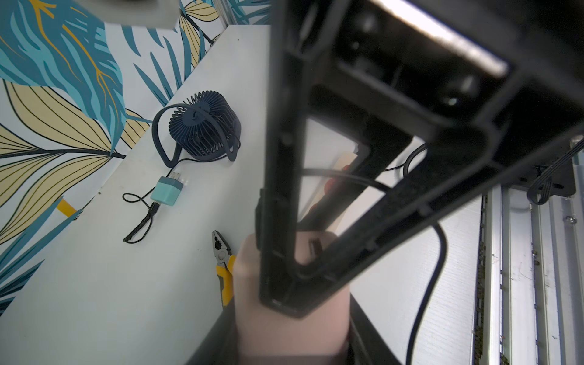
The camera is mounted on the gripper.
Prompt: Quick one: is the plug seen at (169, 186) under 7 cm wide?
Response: Yes

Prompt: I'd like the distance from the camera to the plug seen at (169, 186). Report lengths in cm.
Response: About 39.1 cm from the camera.

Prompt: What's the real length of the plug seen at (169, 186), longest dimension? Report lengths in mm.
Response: Roughly 69 mm.

